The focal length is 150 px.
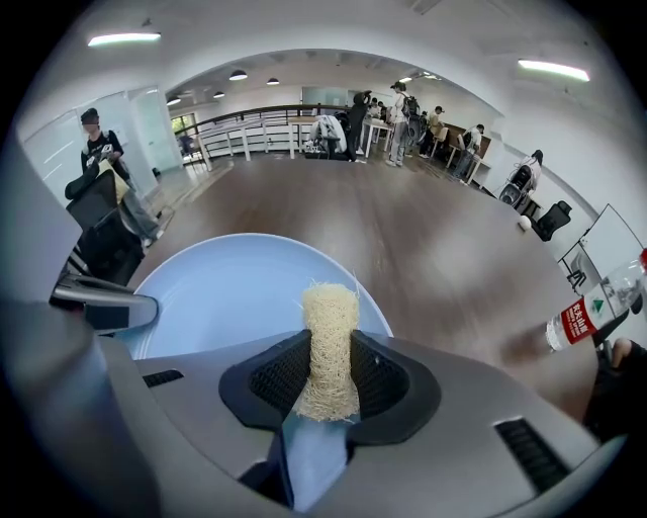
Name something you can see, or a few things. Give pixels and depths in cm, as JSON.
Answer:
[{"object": "plate", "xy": [227, 294], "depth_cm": 12.8}, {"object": "sponge", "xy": [331, 348], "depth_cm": 9.6}]

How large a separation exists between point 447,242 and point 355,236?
15.1 cm

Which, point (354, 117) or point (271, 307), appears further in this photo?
point (354, 117)

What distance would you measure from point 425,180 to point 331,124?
4.567ft

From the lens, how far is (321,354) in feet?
0.31

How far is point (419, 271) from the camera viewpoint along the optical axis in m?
0.17

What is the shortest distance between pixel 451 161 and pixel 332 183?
5252 mm

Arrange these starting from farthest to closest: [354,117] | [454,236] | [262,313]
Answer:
[354,117]
[454,236]
[262,313]

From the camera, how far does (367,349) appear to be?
7.8 centimetres

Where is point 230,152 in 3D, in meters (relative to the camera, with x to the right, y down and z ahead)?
(-2.212, -2.362, 2.638)

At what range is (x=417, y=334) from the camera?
124 millimetres

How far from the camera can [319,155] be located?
4.513 feet

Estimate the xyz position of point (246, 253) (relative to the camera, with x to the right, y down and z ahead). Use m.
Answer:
(-0.084, -0.005, 0.142)

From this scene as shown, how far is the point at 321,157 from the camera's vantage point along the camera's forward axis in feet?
4.57

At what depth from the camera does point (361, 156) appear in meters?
2.84

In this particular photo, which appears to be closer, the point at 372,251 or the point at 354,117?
the point at 372,251

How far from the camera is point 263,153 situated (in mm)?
2737

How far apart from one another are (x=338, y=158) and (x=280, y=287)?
5.502 ft
